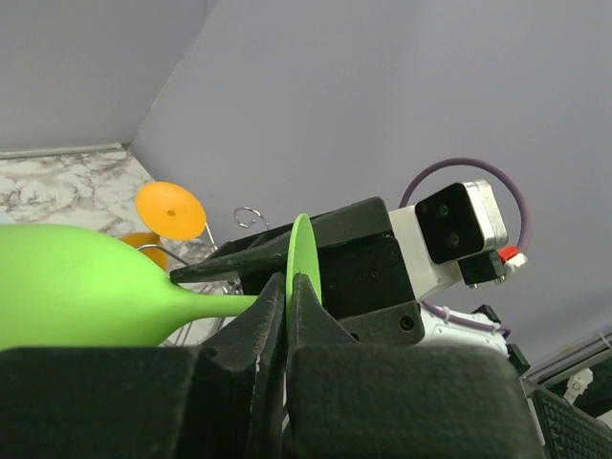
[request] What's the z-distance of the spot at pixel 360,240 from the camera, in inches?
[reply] approx. 9 in
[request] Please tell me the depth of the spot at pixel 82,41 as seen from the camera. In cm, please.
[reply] approx. 65 cm
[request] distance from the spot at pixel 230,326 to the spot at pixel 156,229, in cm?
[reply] approx. 30 cm
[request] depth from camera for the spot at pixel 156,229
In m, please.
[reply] approx. 0.37 m
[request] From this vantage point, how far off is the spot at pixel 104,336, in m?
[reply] approx. 0.15 m
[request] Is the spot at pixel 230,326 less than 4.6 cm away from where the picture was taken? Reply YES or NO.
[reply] NO
